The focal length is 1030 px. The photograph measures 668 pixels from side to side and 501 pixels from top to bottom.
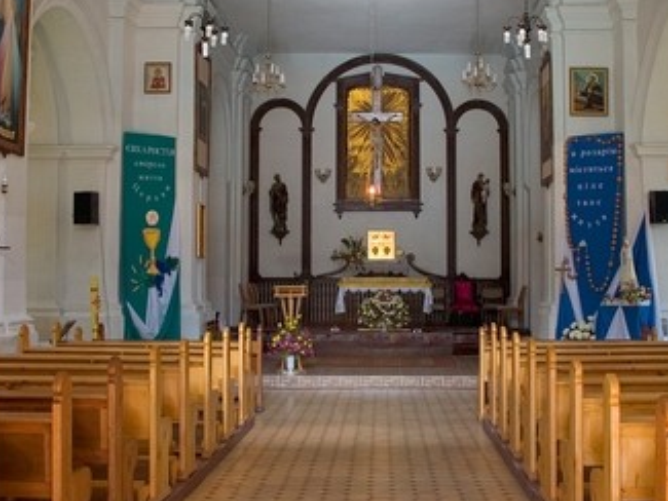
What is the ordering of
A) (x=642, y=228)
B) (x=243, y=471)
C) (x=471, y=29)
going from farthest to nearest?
(x=471, y=29), (x=642, y=228), (x=243, y=471)

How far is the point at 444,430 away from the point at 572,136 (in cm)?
583

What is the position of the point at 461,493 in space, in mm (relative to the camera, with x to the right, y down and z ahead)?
(802, 1530, 6466)

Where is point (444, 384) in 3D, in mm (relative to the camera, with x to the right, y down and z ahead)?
(1359, 1644, 12552)

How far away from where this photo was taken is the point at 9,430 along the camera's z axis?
4063 millimetres

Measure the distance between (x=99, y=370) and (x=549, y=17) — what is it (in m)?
9.56

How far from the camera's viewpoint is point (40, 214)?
1283 cm

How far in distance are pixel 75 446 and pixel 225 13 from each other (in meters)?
13.0

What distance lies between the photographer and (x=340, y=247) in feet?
66.4

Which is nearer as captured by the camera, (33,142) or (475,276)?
(33,142)

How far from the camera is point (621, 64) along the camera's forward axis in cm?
1310

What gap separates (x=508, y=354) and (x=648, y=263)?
4.11m

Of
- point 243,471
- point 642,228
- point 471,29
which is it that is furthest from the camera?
point 471,29

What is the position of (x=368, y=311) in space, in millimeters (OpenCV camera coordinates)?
(587, 1010, 17146)

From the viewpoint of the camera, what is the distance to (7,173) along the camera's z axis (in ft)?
30.0

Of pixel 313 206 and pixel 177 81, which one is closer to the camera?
pixel 177 81

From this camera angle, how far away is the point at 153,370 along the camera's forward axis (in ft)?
18.4

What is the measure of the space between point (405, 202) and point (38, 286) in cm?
919

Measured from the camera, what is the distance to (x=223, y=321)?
18.6 m

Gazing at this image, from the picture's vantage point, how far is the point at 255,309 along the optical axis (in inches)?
714

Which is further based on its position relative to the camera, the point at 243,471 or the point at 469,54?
the point at 469,54

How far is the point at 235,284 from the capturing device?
62.6 feet

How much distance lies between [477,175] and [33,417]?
16926 millimetres
